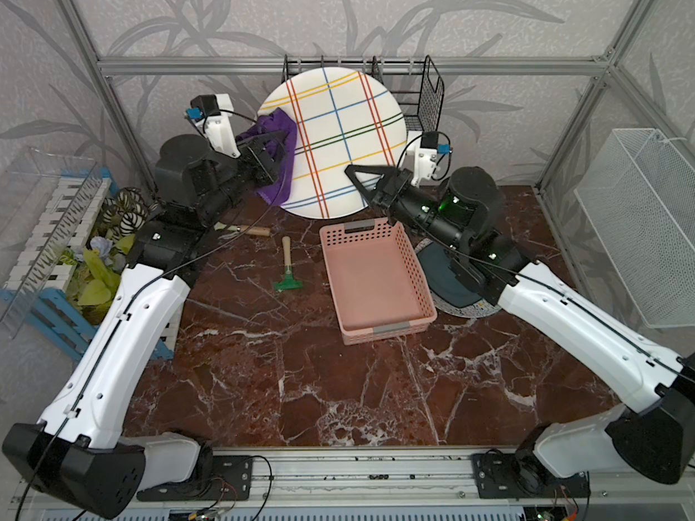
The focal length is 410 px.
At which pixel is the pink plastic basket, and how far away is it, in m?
(377, 279), 1.002 m
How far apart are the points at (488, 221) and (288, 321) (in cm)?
59.5
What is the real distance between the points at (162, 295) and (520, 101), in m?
0.997
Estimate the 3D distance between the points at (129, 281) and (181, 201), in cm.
10.6
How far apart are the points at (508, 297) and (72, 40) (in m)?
0.993
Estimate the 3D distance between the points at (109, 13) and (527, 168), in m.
1.159
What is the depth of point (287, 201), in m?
0.633
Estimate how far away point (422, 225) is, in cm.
57.1
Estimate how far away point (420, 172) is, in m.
0.611
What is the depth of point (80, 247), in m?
0.748
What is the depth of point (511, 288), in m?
0.500
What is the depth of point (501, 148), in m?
1.190
